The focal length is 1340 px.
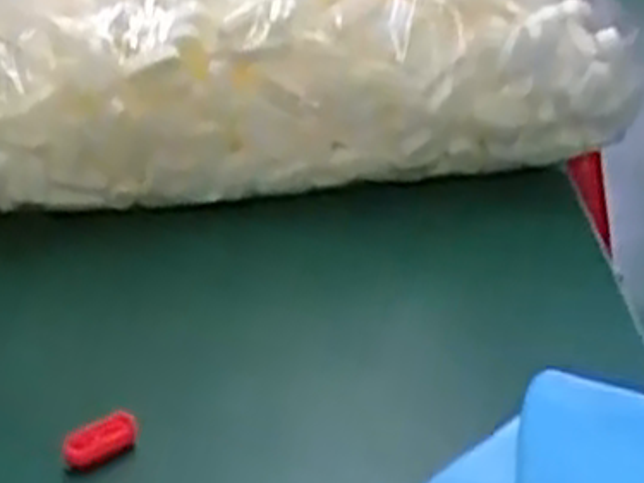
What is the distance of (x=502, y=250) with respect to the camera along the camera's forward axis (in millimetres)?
829

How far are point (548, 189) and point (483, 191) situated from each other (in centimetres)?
4.0

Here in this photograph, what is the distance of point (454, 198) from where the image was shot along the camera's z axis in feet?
2.611

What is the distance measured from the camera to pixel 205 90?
28.76 inches

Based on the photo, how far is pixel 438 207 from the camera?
2.623ft

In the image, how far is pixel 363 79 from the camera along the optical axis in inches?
28.99

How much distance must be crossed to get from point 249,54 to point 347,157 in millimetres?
84

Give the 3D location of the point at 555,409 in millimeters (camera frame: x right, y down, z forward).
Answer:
(69, 50, 407)

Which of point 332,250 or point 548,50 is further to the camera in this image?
point 332,250

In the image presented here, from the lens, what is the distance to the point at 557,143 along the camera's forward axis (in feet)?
2.518

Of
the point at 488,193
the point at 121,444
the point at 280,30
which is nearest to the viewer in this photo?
the point at 121,444

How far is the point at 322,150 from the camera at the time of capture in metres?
0.762

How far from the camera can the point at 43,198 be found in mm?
764

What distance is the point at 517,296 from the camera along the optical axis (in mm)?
852

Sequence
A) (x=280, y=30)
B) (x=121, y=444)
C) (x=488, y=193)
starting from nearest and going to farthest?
(x=121, y=444)
(x=280, y=30)
(x=488, y=193)

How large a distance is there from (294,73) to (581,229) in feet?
0.709

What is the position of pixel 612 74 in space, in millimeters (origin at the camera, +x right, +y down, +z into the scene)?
(158, -91, 751)

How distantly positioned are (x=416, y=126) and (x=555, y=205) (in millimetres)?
118

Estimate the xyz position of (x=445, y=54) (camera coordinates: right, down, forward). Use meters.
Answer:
(0.066, -0.100, 0.726)

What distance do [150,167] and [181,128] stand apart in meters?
0.031

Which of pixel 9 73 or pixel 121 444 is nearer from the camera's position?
pixel 121 444

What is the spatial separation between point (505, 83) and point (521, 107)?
0.84 inches

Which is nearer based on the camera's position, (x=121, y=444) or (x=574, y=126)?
(x=121, y=444)
